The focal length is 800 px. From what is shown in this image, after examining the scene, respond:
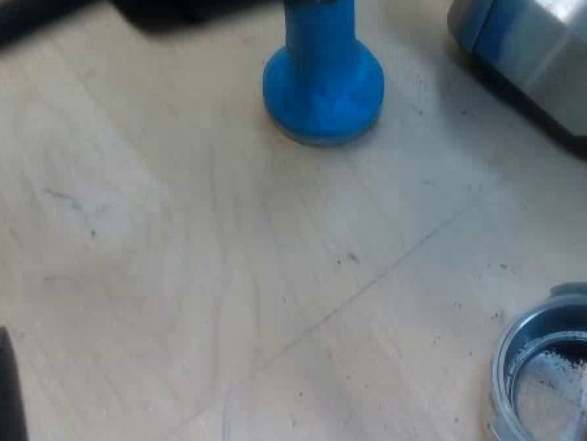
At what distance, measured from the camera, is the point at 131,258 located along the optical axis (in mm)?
306

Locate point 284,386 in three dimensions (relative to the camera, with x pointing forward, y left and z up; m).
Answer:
(0.278, 0.003, -0.058)

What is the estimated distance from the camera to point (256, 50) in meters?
0.353

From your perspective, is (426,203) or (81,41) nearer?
(426,203)

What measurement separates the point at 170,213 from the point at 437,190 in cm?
10.5

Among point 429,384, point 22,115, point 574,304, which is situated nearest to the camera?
point 574,304

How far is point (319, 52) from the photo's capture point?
29.4cm

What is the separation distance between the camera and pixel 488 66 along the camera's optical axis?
342mm

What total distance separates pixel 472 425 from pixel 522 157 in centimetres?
11.1

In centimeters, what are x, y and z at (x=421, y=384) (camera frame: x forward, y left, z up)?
(27.6, -4.4, -5.7)

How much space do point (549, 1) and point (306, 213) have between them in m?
0.117

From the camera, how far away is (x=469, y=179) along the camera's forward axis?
1.033 ft

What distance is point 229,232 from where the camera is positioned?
30.9 cm

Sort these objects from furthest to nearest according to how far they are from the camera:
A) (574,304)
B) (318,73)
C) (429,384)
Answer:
(318,73) → (429,384) → (574,304)

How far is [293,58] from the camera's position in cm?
30.5

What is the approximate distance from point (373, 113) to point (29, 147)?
0.467 ft

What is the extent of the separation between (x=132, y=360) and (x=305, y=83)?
0.402ft

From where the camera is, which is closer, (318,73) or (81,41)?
(318,73)

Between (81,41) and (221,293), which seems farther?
(81,41)

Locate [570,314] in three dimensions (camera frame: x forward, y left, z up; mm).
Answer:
(251, -87, -30)

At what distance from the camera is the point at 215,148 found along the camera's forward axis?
32.9 centimetres

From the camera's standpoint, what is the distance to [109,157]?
0.329 m

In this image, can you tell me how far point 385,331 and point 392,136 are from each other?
0.085 metres
